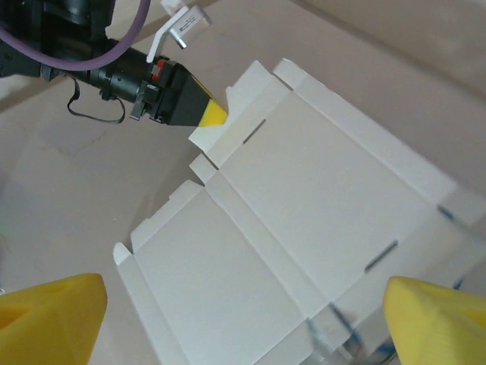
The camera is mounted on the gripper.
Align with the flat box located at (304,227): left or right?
right
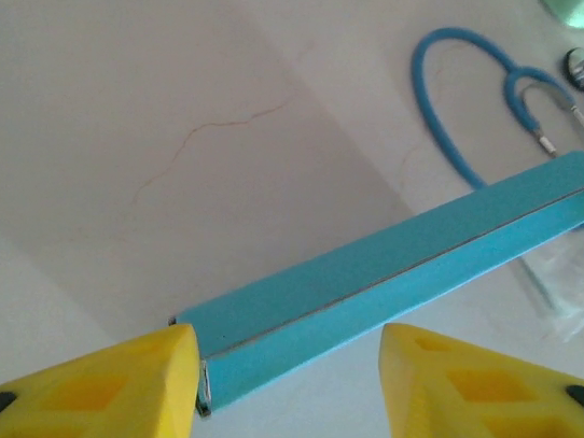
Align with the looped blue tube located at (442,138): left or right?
right
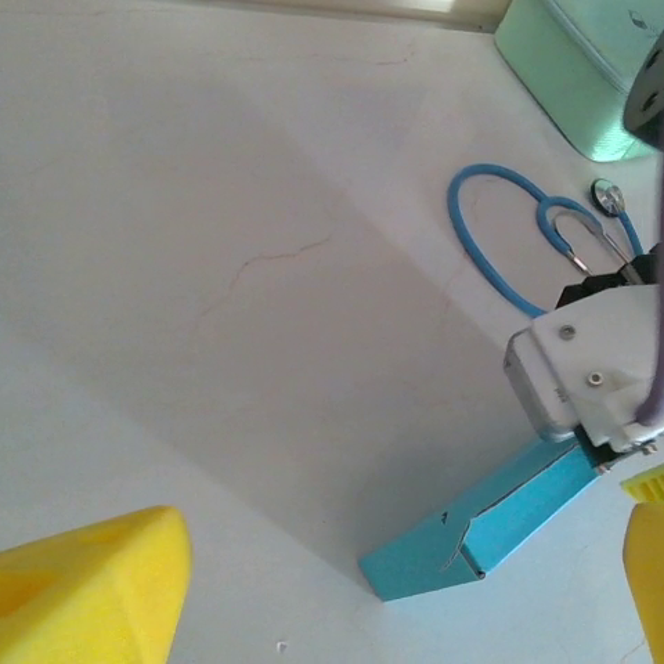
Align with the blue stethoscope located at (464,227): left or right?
right
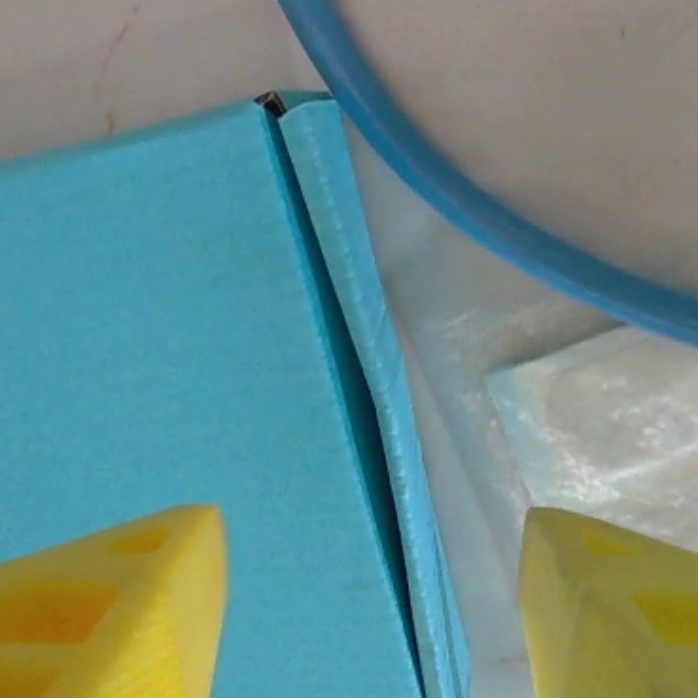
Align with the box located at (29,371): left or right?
left
